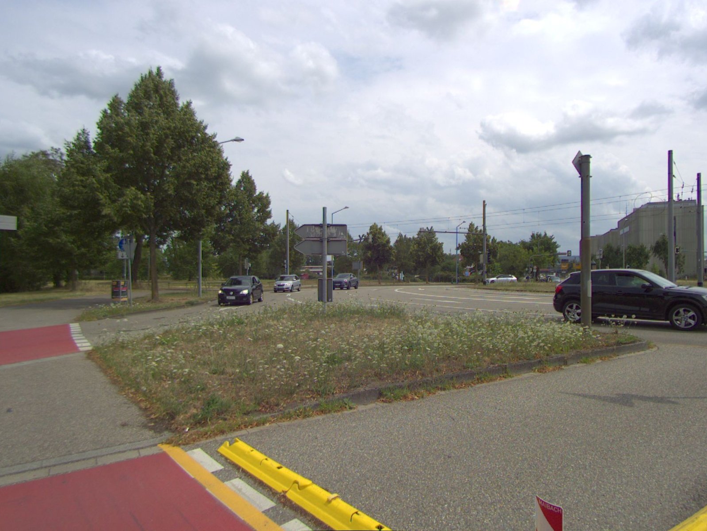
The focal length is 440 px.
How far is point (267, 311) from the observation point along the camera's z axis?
13.4m

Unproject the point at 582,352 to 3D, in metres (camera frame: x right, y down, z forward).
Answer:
(3.84, 1.40, 7.27)

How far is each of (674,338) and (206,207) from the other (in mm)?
21715

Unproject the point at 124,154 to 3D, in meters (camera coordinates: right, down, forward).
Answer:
(-11.07, -5.15, 21.17)

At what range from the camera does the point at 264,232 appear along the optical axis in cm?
4411

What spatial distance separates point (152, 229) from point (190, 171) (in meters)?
4.32

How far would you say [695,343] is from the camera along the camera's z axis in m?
8.53

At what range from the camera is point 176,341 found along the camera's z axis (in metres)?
7.77

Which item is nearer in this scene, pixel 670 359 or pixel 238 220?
pixel 670 359

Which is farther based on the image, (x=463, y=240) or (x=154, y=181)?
(x=463, y=240)

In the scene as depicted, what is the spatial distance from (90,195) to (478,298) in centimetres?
1933

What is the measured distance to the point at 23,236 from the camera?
3047 cm

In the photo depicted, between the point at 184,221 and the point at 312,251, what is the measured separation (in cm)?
1431

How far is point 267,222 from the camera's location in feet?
145

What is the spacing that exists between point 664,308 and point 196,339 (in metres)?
11.4

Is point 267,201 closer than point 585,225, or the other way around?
point 585,225

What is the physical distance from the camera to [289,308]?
1377cm

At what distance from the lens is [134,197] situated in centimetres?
1979

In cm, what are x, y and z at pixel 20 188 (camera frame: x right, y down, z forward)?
(-2513, -555, 3310)

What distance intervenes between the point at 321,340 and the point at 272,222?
3701 cm

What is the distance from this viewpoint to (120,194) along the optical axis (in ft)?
63.5

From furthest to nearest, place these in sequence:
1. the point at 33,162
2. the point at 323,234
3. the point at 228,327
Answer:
the point at 33,162 → the point at 323,234 → the point at 228,327

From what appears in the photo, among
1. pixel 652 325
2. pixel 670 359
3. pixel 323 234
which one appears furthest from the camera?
pixel 323 234
